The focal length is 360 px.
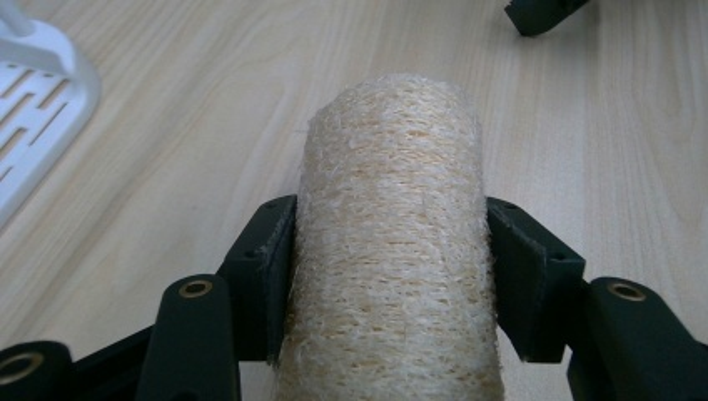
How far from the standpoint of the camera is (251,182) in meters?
0.133

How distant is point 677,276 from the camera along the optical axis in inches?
4.72

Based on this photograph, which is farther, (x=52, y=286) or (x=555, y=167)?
(x=555, y=167)

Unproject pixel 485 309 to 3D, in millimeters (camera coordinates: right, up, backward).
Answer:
(23, -19, -63)

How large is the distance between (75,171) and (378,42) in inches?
5.30

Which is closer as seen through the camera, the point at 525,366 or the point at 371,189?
the point at 371,189

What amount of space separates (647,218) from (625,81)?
0.067 meters

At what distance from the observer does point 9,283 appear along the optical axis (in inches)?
4.55

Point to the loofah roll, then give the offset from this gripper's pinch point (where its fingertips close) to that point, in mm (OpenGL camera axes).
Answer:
[393,208], offset (-3, 6, 50)

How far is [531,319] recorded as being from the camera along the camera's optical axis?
69 mm

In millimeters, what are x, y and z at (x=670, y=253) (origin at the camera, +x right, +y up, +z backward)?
(109, -18, -124)

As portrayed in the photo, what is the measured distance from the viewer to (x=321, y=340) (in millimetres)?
57

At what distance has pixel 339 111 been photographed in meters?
0.077

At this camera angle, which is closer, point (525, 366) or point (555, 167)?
point (525, 366)

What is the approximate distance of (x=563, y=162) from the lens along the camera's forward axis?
13.9 cm

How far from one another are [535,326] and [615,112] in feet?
0.414

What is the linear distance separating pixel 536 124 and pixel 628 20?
0.284 ft

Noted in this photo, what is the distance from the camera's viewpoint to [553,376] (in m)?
0.103
